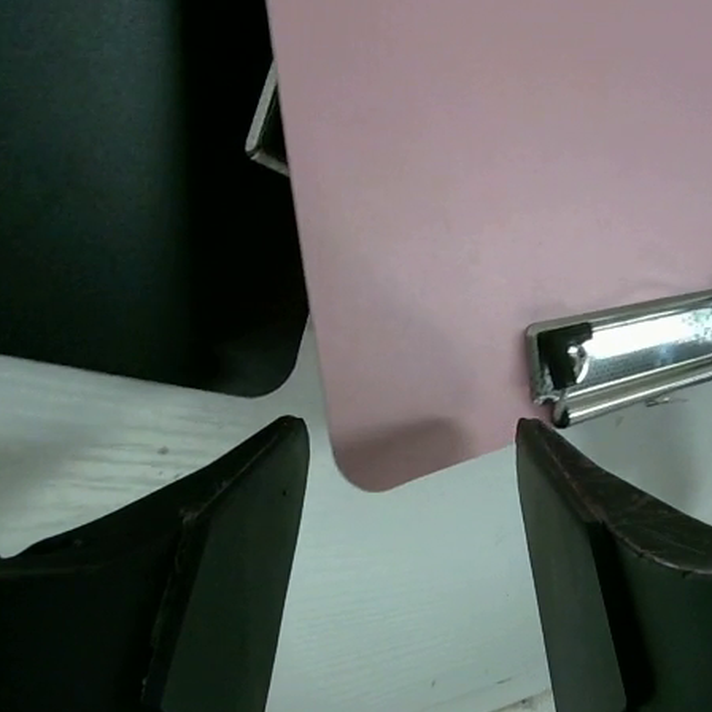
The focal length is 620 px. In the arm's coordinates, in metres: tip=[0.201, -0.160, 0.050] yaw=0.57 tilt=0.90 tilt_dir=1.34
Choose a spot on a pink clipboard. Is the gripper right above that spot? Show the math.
Pink clipboard: pixel (523, 147)
Spot straight below the gripper: (405, 427)
Gap right in the image ≈ 0.039 m
Gap up in the image ≈ 0.064 m
Image right, in the arm's axes = (cos(yaw), sin(yaw)) = (cos(0.57), sin(0.57)) = (0.842, 0.540)
Image up, in the arm's axes = (-sin(yaw), cos(yaw)) = (-0.540, 0.842)
Move = gap right × image right + gap up × image up = 0.039 × (0.842, 0.540) + 0.064 × (-0.540, 0.842) = (-0.002, 0.075) m
Target = tip + move = (0.201, -0.160) + (-0.002, 0.075) = (0.199, -0.085) m
Length of the move = √((-0.002)² + 0.075²) = 0.075 m
Lined up (within 0.02 m)? 0.075 ≥ 0.02, so no
